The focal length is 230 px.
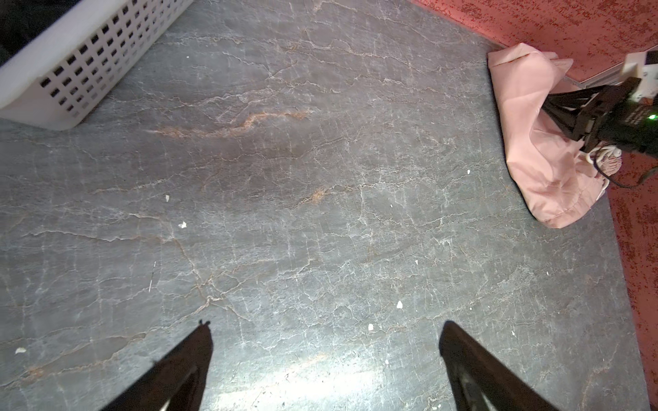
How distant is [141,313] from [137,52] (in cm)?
22.8

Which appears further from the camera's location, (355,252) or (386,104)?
(386,104)

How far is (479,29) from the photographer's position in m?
0.47

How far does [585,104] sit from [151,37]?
0.63m

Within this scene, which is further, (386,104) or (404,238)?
(386,104)

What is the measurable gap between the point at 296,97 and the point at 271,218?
150 millimetres

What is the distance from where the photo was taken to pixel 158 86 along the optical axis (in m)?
0.24

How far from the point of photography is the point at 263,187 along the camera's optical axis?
0.26 metres

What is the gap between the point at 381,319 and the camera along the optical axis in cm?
28.8

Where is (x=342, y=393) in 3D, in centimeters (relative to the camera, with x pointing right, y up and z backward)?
(1.7, -19.6, -25.6)

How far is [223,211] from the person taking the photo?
24.5 cm

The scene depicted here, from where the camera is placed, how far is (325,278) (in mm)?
271

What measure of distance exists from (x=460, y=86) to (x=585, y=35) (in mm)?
357

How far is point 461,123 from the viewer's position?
405 mm

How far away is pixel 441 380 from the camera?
0.30 metres

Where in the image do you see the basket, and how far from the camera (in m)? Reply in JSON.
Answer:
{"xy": [71, 81], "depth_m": 0.166}

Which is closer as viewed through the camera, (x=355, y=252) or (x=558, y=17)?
(x=355, y=252)

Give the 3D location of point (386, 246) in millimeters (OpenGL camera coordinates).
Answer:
(79, -53, -308)
